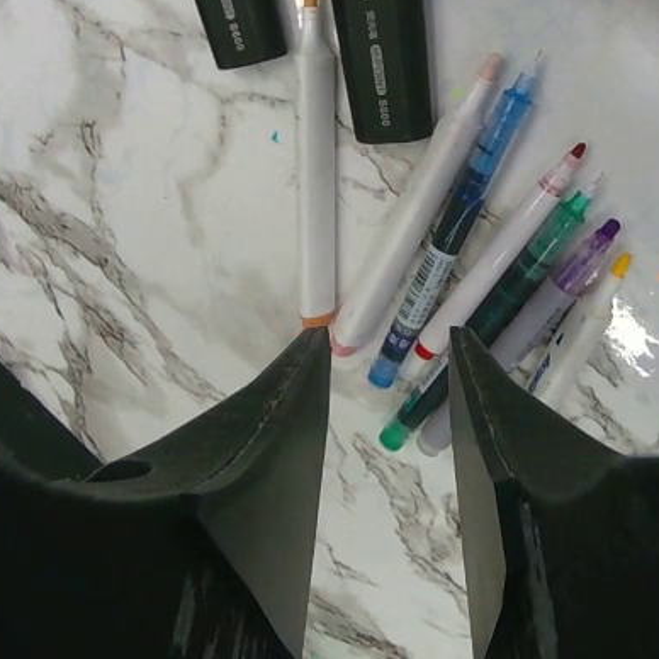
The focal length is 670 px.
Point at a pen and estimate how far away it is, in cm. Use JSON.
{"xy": [457, 131], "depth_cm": 19.3}
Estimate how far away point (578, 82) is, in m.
0.188
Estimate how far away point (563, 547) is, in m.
0.047
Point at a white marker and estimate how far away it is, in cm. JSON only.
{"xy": [540, 199], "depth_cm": 19.7}
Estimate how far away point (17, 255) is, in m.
0.270
